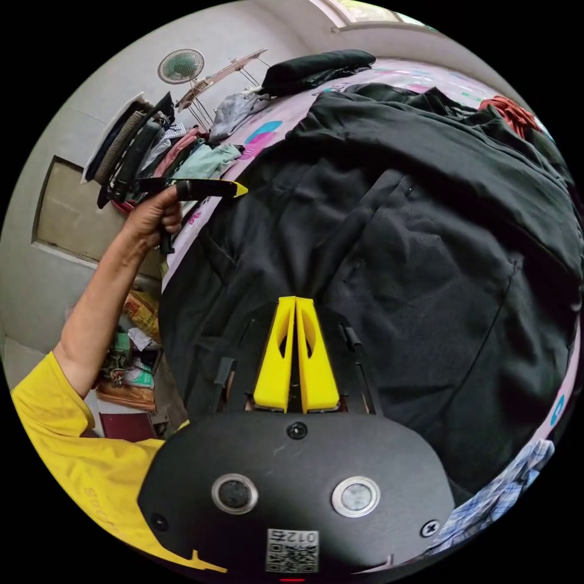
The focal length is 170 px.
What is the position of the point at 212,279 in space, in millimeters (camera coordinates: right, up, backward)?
(-125, 28, -258)

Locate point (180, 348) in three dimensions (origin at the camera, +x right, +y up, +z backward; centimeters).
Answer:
(-20.0, -9.2, -26.5)

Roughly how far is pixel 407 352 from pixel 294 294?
12.4cm

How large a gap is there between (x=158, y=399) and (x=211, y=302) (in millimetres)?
3092

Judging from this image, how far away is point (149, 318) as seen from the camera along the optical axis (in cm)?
174.9

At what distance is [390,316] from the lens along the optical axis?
0.450 ft

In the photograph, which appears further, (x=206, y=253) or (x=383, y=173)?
(x=206, y=253)

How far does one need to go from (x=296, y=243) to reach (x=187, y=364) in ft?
0.851

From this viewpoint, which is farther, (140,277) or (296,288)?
(140,277)

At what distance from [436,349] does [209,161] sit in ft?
2.093

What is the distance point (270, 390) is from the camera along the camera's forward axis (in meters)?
0.061

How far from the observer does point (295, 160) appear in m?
0.238

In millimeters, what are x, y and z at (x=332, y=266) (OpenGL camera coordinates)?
(43, 32, -171)

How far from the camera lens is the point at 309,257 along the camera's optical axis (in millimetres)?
186

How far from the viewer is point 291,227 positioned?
8.27 inches

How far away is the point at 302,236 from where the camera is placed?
0.650ft

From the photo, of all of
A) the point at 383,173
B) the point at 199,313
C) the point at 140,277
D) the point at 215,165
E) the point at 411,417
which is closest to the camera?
the point at 411,417

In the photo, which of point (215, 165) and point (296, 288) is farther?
point (215, 165)

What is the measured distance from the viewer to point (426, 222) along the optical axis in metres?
0.130

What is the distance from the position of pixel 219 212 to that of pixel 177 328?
0.234m

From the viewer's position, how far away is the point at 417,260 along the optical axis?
0.131 metres

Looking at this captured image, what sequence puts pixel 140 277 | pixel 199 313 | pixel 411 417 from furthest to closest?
1. pixel 140 277
2. pixel 199 313
3. pixel 411 417

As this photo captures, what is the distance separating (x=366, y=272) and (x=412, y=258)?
4.6cm
